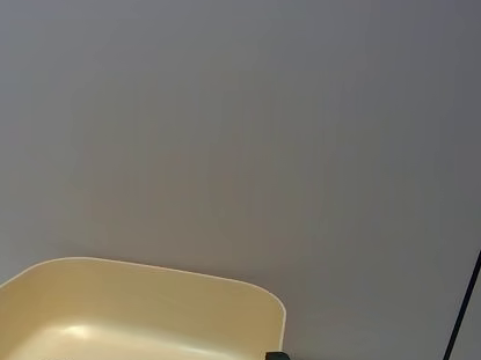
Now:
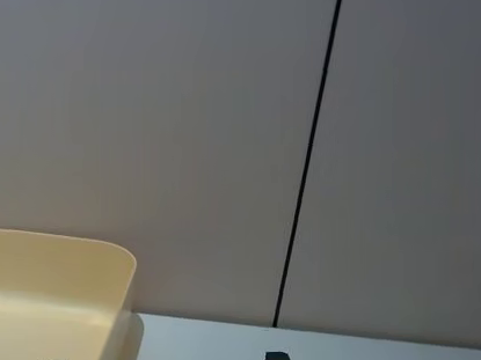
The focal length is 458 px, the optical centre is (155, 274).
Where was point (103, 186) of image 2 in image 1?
[249, 225]
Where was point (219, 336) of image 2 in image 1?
out of view
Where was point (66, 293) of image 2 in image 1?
[198, 335]
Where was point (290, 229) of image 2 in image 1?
[470, 281]
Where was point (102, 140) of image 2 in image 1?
[254, 176]
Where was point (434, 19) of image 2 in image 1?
out of view
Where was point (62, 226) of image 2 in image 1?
[199, 264]
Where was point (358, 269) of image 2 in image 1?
out of view
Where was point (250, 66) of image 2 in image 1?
[441, 94]
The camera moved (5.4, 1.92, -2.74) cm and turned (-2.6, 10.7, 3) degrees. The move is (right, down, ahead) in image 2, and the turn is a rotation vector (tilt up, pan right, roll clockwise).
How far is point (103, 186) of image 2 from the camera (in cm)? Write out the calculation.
Same point in image 1: (249, 225)
Lens distortion: small
Without the rotation = (249, 225) rotated by (2.6, -10.7, -3) degrees = (159, 202)
Parallax in x = 159 − 103 = 56 px
Pixels from centre = 159 − 155 = 4 px
Depth = (focal length × move right − pixels from centre × move ahead) ÷ parallax = (458 × 5.4 − 4 × (-2.74)) ÷ 56 = (2473.2 − (-10.96)) ÷ 56 = 2484.16 ÷ 56 = 44.4 cm
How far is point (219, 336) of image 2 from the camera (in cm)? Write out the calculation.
Same point in image 1: out of view, so can't triangulate
Depth ≈ 46.6 cm
